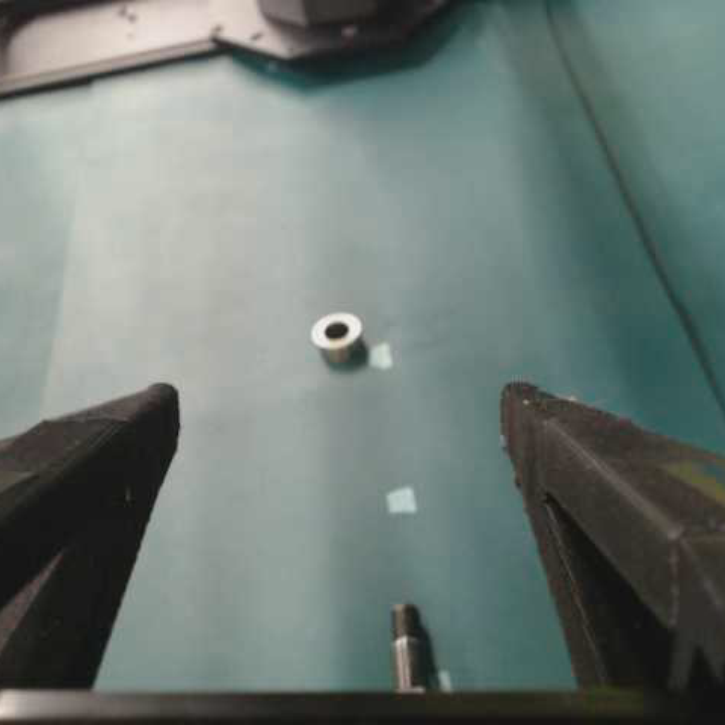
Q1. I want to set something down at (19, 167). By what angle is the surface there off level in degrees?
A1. 0

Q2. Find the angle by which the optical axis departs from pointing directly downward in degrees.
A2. 44

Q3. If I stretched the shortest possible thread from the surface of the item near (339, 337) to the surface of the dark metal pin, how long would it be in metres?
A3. 0.145

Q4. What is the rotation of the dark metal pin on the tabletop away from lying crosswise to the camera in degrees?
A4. 87

